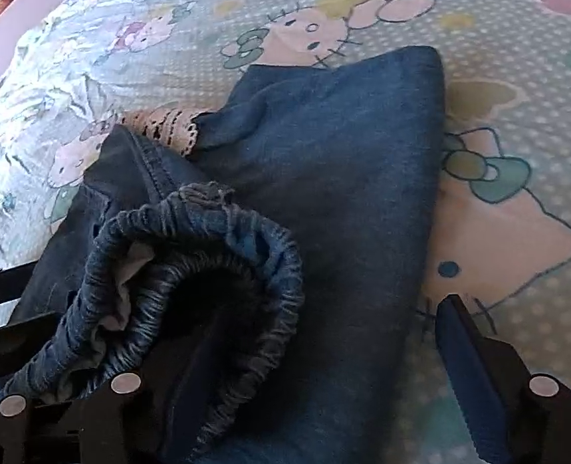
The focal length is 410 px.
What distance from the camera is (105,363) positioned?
108 mm

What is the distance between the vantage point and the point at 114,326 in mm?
109

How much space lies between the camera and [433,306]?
0.115 meters

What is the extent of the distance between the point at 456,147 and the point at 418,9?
0.352ft

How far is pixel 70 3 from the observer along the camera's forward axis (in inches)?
27.25

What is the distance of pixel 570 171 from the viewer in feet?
0.376

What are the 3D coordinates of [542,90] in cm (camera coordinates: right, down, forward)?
(10.3, -5.7, 13.5)

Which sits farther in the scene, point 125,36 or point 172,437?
point 125,36

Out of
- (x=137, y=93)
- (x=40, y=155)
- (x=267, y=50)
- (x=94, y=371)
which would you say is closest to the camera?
(x=94, y=371)

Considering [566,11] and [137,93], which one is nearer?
[566,11]

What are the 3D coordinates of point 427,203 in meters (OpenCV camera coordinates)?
(0.043, -0.009, 0.118)

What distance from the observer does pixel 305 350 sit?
11.2 centimetres

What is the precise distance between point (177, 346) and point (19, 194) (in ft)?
1.037

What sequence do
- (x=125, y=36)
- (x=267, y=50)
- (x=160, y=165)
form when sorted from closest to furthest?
(x=160, y=165) → (x=267, y=50) → (x=125, y=36)

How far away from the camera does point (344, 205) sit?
0.420 ft

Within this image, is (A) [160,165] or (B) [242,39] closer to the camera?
(A) [160,165]

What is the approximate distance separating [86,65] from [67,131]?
12.7cm

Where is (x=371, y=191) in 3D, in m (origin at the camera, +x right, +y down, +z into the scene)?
(0.027, -0.013, 0.125)

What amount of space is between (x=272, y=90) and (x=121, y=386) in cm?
13.3

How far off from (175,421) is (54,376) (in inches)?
2.18

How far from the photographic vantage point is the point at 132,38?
0.373 meters

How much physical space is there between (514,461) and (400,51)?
0.139 m

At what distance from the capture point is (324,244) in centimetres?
12.6
